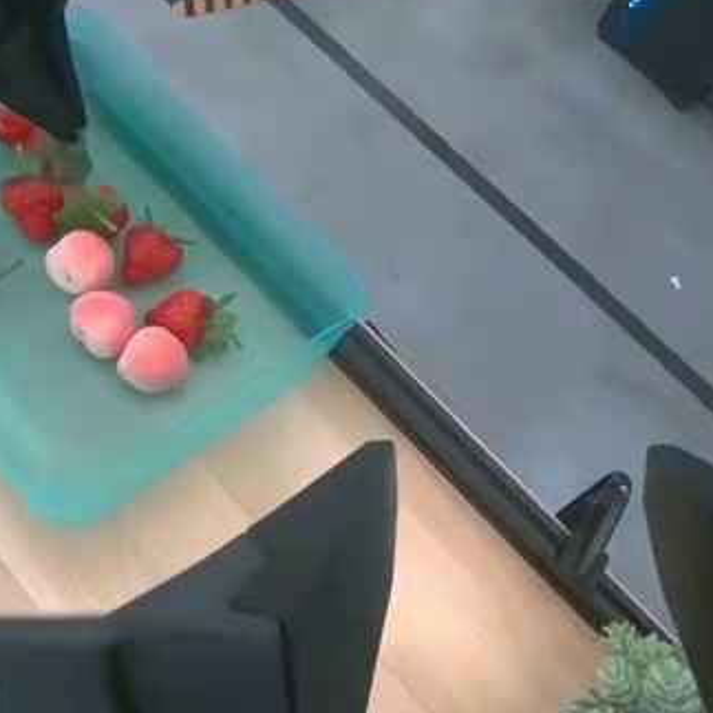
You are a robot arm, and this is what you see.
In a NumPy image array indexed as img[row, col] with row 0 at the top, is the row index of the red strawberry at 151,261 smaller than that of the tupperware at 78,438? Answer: yes
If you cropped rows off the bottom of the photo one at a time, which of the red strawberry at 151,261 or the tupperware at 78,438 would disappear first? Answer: the tupperware
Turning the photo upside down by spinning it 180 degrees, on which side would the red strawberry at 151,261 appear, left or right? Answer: right
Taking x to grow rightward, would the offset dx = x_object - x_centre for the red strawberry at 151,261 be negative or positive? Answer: negative
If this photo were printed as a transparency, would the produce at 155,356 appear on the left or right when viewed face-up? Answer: left
